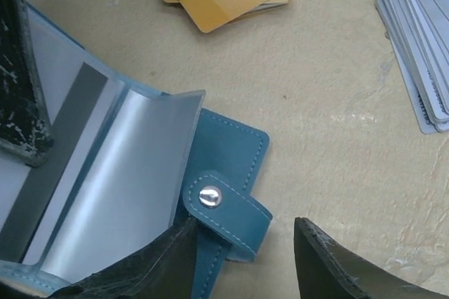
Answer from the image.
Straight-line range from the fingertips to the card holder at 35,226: 84mm.
